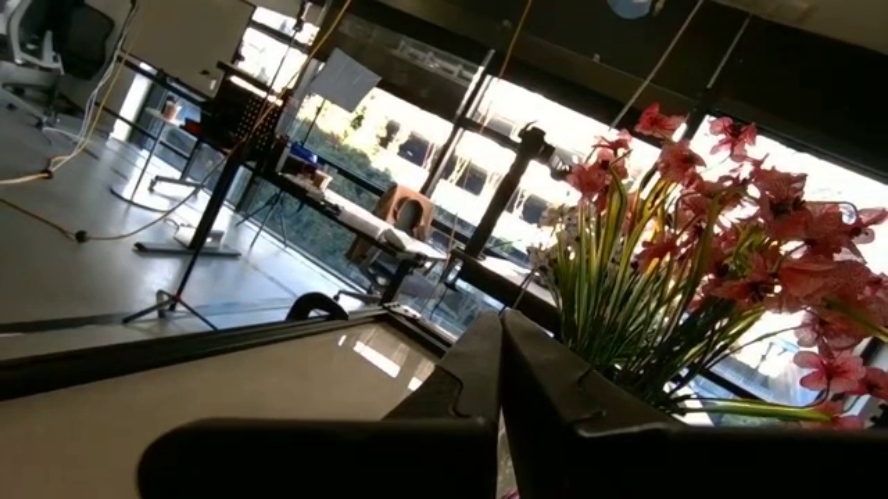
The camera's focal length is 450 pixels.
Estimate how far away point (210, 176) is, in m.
3.704
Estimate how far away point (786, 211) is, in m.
0.247
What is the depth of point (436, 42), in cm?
356.2
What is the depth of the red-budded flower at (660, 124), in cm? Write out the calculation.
Physical size ~ 2.8 cm
Edges: (641, 115), (674, 131)
Size in the image = sqrt((674 - 641)**2 + (131 - 115)**2) = 37 px
Distance = focal length * physical size / size in the image = 450 * 2.8 / 37 = 34.1 cm
